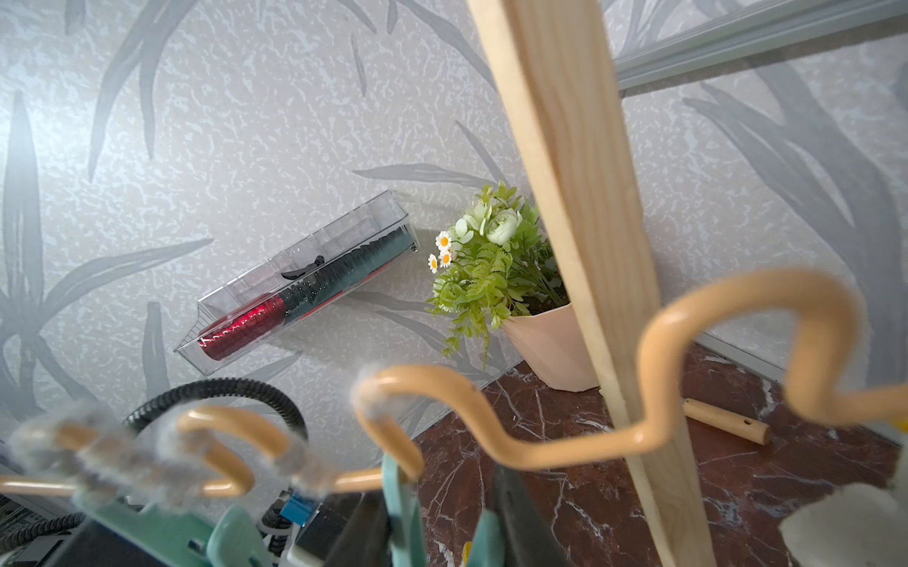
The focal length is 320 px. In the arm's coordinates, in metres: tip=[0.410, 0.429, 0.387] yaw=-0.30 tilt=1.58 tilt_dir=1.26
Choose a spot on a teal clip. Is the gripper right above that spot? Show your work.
Teal clip: at (408, 544)
Going straight down, the gripper lands at: (445, 467)
Gap right in the image ≈ -0.007 m
Gap up in the image ≈ -0.020 m
Image right, in the arm's axes = (cos(yaw), sin(yaw)) = (cos(-0.30), sin(-0.30)) = (0.955, -0.296)
Image up, in the arm's axes = (-sin(yaw), cos(yaw)) = (0.296, 0.955)
Move = gap right * image right + gap up * image up = -0.007 * (0.955, -0.296) + (-0.020) * (0.296, 0.955) = (-0.013, -0.017) m
Target = tip + move = (0.410, 0.429) + (-0.013, -0.017) = (0.397, 0.412) m
Distance to move = sqrt((-0.013)^2 + (-0.017)^2) = 0.021 m
Lined up (within 0.02 m)? 0.021 >= 0.02, so no
